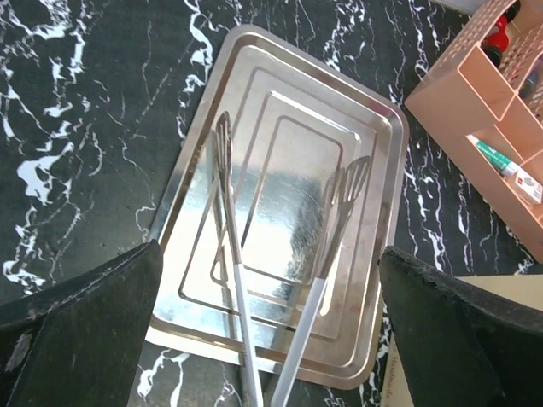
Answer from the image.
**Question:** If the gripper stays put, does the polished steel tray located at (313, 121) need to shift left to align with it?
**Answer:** yes

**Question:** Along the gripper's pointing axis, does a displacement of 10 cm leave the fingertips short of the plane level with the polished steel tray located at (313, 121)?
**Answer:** yes

